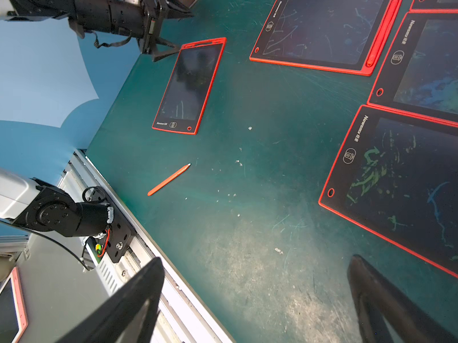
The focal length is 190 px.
The camera's distance to the red-framed writing tablet at (189, 86) comes out to 45.4 cm.
The camera's distance to the red stylus at (168, 179) comes out to 39.8 cm.
To bring the jaws onto the red-framed writing tablet at (189, 86) vertically in the wrist view, the gripper should travel 3.3 cm up.
The lateral offset of the red-framed writing tablet at (189, 86) from the gripper fingertips is 15.4 cm to the left.
The arm's lateral step to align the jaws with the red stylus at (168, 179) is 17.8 cm to the left.
